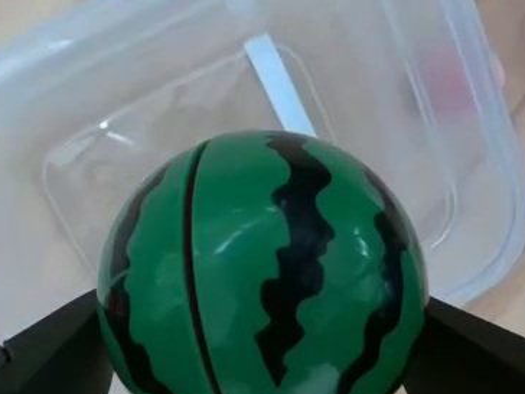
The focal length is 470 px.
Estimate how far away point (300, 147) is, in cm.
8.6
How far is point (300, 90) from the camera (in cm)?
20.7
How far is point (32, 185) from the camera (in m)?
0.205
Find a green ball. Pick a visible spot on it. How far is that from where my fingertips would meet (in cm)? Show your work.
Where the fingertips would meet: pixel (259, 311), depth ≈ 11.0 cm
Green ball: pixel (261, 287), depth ≈ 7.4 cm
Ahead = object depth - fingertip depth = 7.4 - 11.0 = -3.6 cm
Right of the fingertips ≈ -0.3 cm
Down from the fingertips ≈ -1.0 cm
Straight-line distance = √(ahead² + right² + down²) = √((-3.6)² + (-0.3)² + (-1.0)²) = 3.7 cm
